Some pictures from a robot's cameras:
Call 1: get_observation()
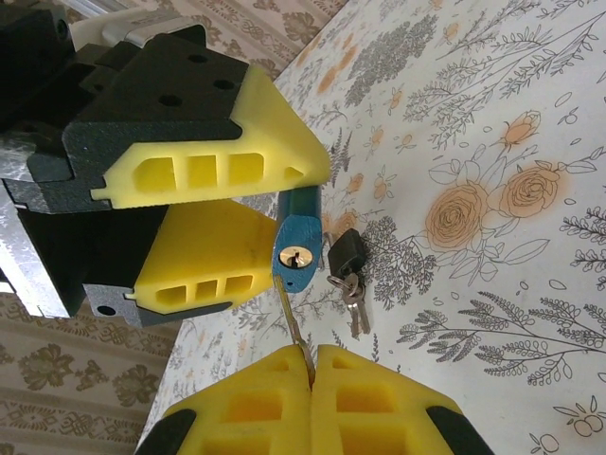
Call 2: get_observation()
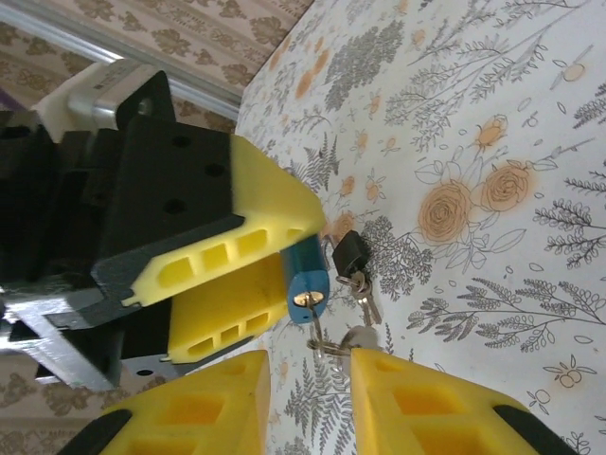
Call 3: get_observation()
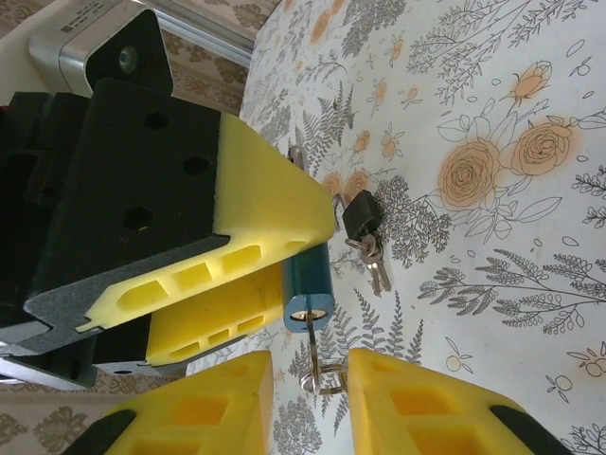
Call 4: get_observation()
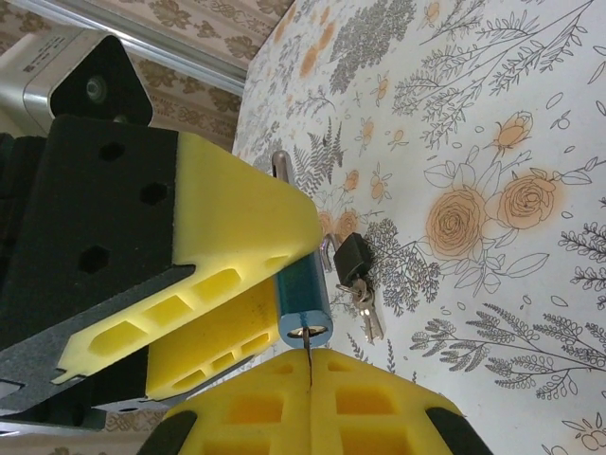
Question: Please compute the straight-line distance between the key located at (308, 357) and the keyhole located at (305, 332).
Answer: 16 mm.

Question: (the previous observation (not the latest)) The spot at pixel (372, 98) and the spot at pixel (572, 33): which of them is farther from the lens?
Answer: The spot at pixel (372, 98).

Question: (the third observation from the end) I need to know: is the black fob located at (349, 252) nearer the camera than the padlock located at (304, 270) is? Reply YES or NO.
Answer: NO.

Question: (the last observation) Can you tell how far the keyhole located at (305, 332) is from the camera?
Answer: 99 mm.

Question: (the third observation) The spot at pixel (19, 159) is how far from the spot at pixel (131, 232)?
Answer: 39 mm.

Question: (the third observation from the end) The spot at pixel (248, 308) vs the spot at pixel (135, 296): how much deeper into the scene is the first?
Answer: 45 mm.

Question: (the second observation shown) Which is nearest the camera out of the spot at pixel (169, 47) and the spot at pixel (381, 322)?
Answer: The spot at pixel (381, 322).

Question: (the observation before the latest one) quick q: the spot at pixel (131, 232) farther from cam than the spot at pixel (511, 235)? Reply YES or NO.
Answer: NO.

